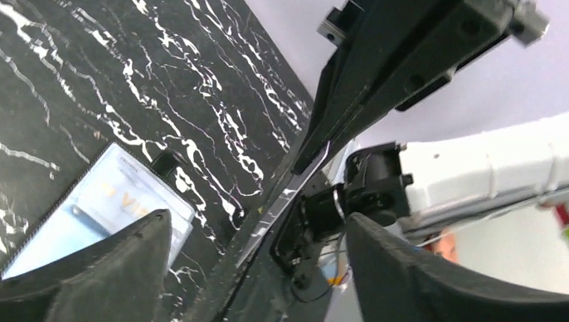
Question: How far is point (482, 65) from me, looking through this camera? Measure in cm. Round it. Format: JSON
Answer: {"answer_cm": 60}

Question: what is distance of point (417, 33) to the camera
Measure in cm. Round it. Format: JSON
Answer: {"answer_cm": 17}

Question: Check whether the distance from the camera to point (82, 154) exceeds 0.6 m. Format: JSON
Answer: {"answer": false}

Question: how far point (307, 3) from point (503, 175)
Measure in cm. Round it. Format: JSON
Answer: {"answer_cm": 42}

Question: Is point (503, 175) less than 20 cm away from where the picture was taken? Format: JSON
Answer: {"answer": false}

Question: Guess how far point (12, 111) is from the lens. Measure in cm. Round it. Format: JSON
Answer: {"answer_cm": 25}

